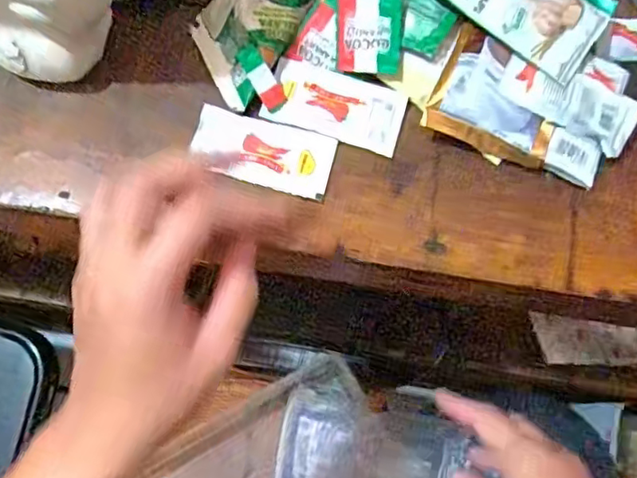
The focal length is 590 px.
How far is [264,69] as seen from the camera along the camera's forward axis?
1.062ft

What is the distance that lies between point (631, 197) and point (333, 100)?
17.7cm

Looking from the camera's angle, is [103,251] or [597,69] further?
[597,69]

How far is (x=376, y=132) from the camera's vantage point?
33.3 centimetres

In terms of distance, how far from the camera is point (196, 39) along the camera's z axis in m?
0.342

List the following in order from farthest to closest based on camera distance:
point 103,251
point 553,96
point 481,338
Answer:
point 481,338 > point 553,96 > point 103,251

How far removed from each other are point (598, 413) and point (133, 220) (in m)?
0.840

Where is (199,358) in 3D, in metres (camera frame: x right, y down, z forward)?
(-0.049, 0.049, 0.242)

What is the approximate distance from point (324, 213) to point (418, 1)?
12.8 cm

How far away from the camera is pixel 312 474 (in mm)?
585

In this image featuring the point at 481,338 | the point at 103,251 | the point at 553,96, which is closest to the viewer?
the point at 103,251

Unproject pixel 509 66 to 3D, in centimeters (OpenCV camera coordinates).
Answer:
(10.3, -9.3, 31.9)

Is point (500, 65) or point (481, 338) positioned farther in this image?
point (481, 338)

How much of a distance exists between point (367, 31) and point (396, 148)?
0.218 ft

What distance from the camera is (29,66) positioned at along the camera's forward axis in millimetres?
318

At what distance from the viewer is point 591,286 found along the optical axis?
31.9cm

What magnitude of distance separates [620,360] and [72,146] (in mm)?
617

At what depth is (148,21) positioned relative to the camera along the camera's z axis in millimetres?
339

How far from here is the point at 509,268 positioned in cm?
31.7

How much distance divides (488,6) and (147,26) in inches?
7.57

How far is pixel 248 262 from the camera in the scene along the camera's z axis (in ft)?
0.859

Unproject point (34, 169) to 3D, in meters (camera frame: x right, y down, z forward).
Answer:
(-0.156, -0.038, 0.323)
